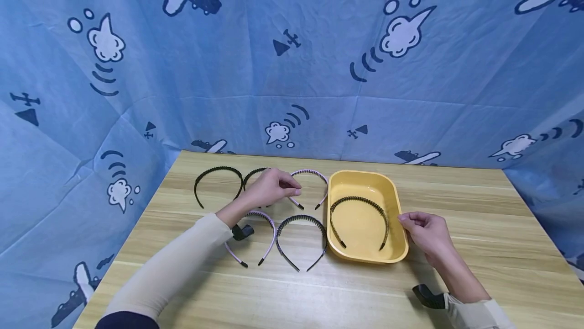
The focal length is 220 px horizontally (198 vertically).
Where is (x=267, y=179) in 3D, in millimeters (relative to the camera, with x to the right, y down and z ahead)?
(-31, 36, 448)

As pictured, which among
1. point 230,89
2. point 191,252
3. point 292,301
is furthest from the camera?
point 230,89

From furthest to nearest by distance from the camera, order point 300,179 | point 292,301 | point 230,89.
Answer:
point 300,179, point 230,89, point 292,301

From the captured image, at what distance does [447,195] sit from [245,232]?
21.50 inches

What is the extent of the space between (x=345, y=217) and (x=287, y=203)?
0.153 m

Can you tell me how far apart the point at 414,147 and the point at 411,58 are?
0.277m

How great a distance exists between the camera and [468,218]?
0.543 metres

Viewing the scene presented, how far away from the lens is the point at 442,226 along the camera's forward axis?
1.363 feet

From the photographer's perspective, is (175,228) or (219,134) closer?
(175,228)

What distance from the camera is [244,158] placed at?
2.337ft

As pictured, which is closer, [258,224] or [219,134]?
[258,224]

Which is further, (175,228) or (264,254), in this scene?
(175,228)

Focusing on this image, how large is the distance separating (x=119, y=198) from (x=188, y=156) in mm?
252

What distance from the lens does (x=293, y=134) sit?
634mm

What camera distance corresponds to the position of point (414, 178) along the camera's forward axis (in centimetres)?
63.5

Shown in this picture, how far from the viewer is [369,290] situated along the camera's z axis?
17.66 inches

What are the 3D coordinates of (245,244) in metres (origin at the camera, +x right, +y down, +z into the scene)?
(-0.091, 0.212, 0.519)

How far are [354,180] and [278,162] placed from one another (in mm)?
247

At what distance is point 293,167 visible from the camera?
682mm

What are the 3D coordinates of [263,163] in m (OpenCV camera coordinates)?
(-0.064, -0.002, 0.694)

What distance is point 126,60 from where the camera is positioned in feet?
1.638

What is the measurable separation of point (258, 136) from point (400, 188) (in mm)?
441

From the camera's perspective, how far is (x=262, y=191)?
0.434 metres
